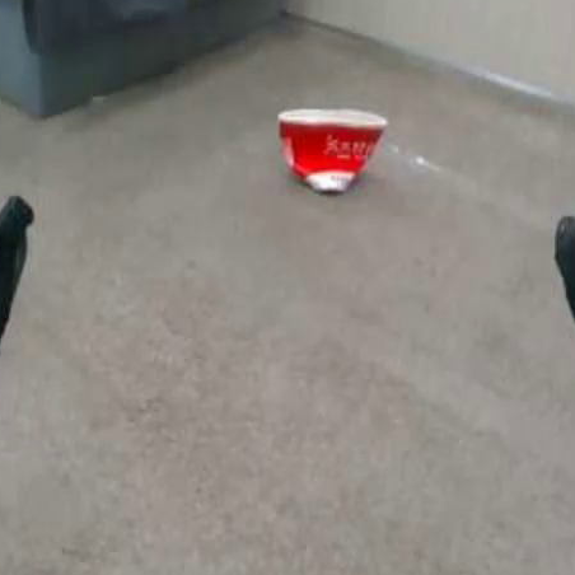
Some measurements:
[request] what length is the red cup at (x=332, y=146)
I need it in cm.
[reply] Around 13.7 centimetres, longest side.
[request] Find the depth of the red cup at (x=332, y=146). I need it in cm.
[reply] About 90.3 centimetres from the camera.
